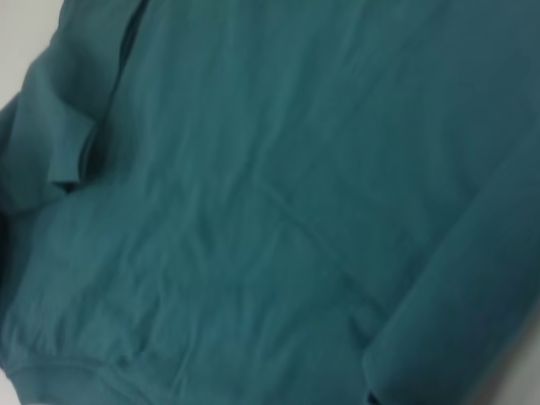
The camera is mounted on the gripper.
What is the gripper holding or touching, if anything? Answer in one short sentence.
No gripper can be clearly seen in the photo, so it's not possible to tell whether it is holding or touching anything.

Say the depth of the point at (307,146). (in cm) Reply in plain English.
Depth: 28.9 cm.

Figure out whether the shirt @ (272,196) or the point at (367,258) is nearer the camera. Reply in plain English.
It looks like the point at (367,258) is nearer.

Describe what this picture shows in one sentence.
A wrinkled teal garment, which looks like a long-sleeved shirt, lies spread over a pale surface and fills most of the view.

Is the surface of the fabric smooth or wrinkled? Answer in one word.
Wrinkled

